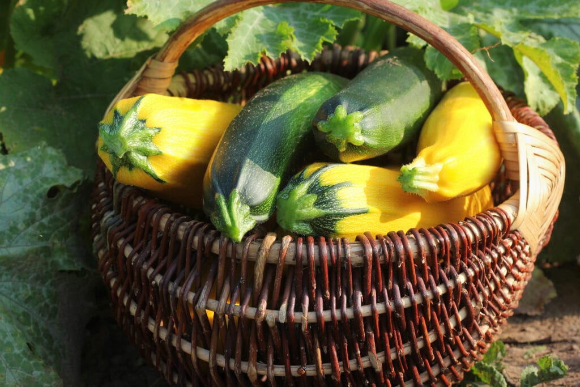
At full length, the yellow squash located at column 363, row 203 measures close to 182 millimetres.
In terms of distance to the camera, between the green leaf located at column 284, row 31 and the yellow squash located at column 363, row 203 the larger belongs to the green leaf.
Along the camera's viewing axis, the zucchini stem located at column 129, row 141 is 751 millimetres out.
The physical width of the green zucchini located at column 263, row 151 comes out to 70 millimetres.
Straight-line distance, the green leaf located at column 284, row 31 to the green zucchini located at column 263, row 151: 156 millimetres.
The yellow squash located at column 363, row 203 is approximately 58 millimetres in width.
